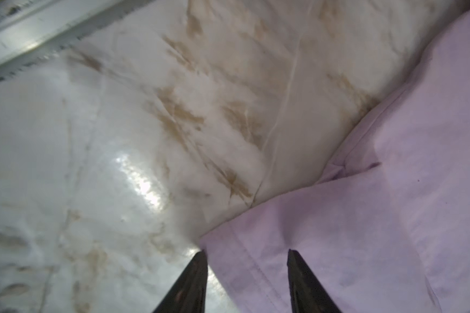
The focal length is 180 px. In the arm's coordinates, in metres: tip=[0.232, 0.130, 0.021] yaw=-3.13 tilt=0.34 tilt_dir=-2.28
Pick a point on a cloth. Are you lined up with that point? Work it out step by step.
Cloth: at (439, 209)
Spot straight below the gripper: (241, 247)
Error right in the picture: about 0.144 m
Error up in the picture: about 0.009 m
Picture right, in the arm's axes = (cos(yaw), sin(yaw)) = (cos(-3.13), sin(-3.13)) = (-1.000, -0.012)
Picture up, in the arm's axes = (-sin(yaw), cos(yaw)) = (0.012, -1.000)
Move = error right * picture right + error up * picture up = 0.144 * (-1.000, -0.012) + 0.009 * (0.012, -1.000) = (-0.144, -0.011) m
Goal = tip + move = (0.232, 0.130) + (-0.144, -0.011) = (0.088, 0.119) m
Distance to move = sqrt((-0.144)^2 + (-0.011)^2) = 0.144 m
Lined up (within 0.02 m)? 0.144 >= 0.02, so no
